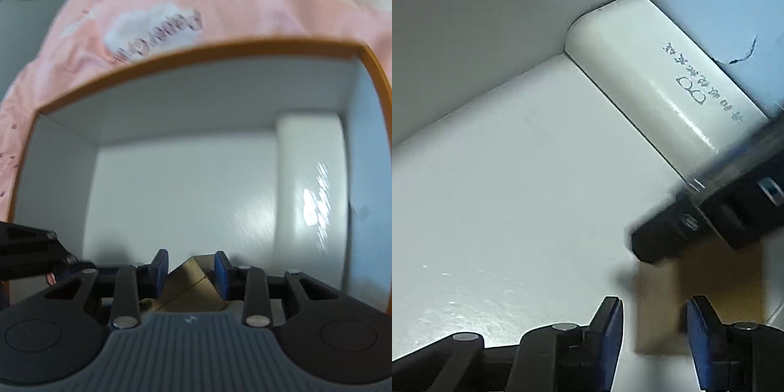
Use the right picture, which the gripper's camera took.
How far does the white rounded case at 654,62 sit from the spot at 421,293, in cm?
Straight line: 18.3 cm.

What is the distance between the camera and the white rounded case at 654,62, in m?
Somewhere near 0.261 m.

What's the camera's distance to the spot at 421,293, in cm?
Approximately 21.1 cm.

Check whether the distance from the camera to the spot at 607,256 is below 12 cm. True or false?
False

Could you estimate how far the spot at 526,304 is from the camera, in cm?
Roughly 22.0 cm from the viewpoint.

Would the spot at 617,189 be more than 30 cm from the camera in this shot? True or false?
False

